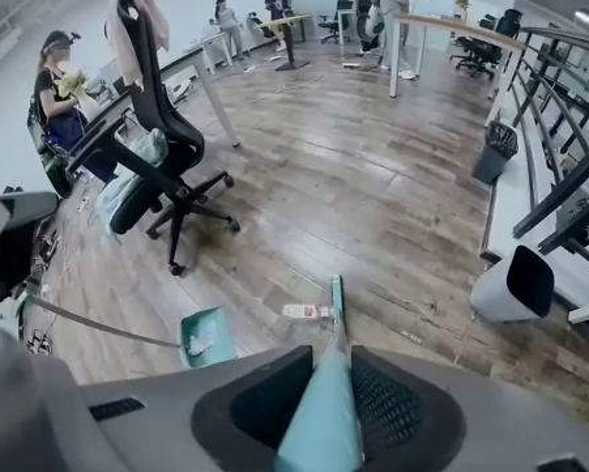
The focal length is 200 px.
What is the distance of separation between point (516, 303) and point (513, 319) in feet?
0.51

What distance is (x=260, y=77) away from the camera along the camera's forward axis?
2513 millimetres

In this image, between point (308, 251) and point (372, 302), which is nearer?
point (372, 302)

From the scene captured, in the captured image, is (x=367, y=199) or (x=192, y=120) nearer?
(x=367, y=199)

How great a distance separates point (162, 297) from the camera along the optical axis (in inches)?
39.11

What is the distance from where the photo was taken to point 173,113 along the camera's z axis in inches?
28.95

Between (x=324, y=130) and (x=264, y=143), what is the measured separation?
1.506 ft

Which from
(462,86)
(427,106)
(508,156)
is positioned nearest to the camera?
(508,156)

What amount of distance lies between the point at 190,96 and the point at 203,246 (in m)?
3.42

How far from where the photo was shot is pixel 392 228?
2.794 feet

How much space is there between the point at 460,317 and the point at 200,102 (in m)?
3.64

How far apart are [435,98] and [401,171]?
1.28 m

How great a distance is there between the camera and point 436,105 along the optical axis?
1339 mm

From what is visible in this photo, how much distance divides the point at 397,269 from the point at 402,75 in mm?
2452

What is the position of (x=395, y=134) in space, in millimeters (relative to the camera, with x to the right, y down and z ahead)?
(681, -742, 1203)

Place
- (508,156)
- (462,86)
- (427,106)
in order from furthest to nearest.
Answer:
(462,86) > (427,106) > (508,156)

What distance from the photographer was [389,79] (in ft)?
5.78

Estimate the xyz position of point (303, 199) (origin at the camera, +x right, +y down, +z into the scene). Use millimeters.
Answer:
(46, -199, 1067)

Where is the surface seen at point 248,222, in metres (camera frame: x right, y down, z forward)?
(-0.247, -0.071, 1.079)

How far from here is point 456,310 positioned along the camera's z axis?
593 millimetres

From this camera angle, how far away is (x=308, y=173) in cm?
116.6

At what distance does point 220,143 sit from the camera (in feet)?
5.40

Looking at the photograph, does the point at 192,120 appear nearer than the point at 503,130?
No
